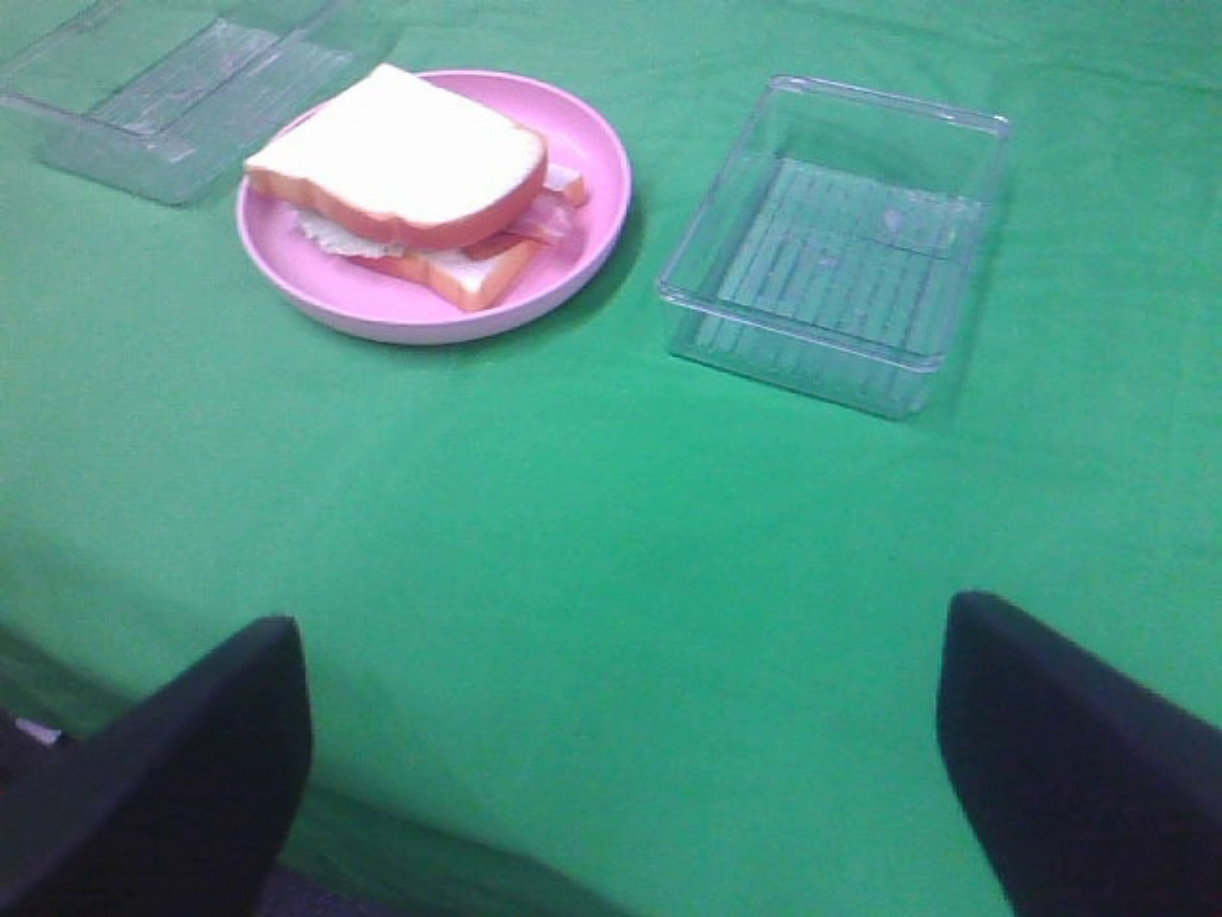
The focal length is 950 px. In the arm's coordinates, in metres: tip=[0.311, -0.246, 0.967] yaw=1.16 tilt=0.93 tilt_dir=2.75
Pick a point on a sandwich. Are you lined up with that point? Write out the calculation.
Sandwich: at (411, 167)
Going straight down, the gripper lands at: (610, 906)
Offset right in the picture ≈ -0.097 m
Offset up in the picture ≈ 0.330 m
Picture right, in the arm's axes = (cos(yaw), sin(yaw)) = (cos(1.16), sin(1.16)) = (0.399, 0.917)
Picture up, in the arm's axes = (-sin(yaw), cos(yaw)) = (-0.917, 0.399)
Move = offset right * picture right + offset up * picture up = -0.097 * (0.399, 0.917) + 0.330 * (-0.917, 0.399) = (-0.341, 0.043) m
Goal = tip + move = (0.311, -0.246) + (-0.341, 0.043) = (-0.030, -0.203) m
Length of the move = sqrt((-0.341)^2 + 0.043^2) = 0.344 m
Lined up (within 0.02 m)? 0.344 >= 0.02, so no
